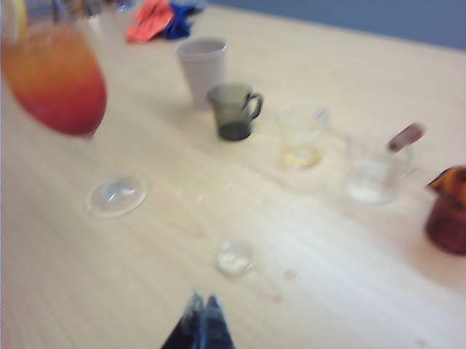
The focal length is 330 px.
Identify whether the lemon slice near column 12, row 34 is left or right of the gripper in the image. left
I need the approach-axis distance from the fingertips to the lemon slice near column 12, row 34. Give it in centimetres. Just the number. 22.9
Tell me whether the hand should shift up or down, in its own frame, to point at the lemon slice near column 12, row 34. up
